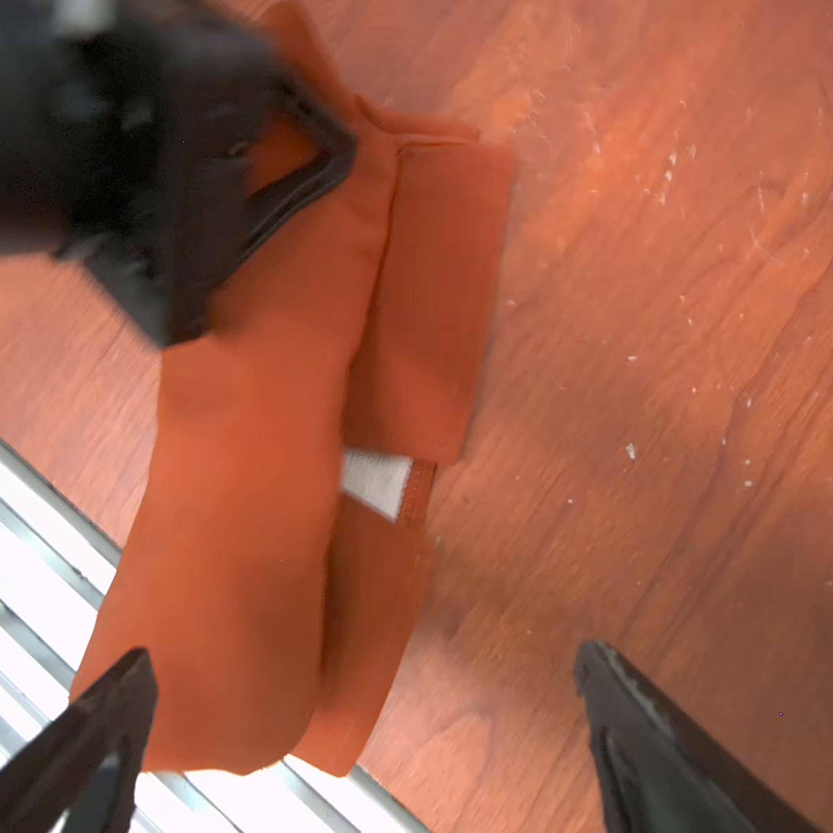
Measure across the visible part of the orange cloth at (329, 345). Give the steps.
True size: about 24.6 cm
Opposite edges: (213, 768), (393, 113)
Size in pixels = sqrt((393 - 213)^2 + (768 - 113)^2) = 679 px
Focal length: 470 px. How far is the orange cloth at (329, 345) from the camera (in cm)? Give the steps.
Depth = focal length * true size / size in pixels = 470 * 24.6 / 679 = 17.0 cm
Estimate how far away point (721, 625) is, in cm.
18.8
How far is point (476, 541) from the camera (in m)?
0.19
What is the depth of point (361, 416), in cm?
19.8
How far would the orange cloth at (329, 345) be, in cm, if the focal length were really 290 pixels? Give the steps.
Depth = focal length * true size / size in pixels = 290 * 24.6 / 679 = 10.5 cm
